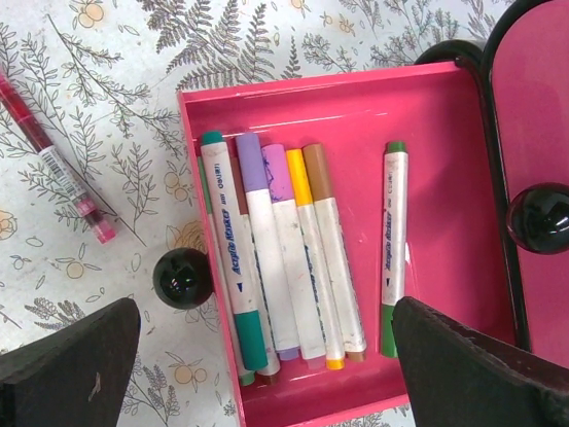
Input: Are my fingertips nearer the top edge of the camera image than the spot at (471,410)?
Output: Yes.
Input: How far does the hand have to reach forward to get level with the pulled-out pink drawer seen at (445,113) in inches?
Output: About 5.6 inches, forward only.
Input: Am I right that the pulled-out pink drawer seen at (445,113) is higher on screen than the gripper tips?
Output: Yes.
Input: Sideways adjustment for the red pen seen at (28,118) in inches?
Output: Looks like 4.9 inches left.
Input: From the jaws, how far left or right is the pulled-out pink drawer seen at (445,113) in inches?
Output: It comes to 4.0 inches right.
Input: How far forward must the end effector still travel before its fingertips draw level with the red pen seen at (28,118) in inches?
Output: 4.8 inches.
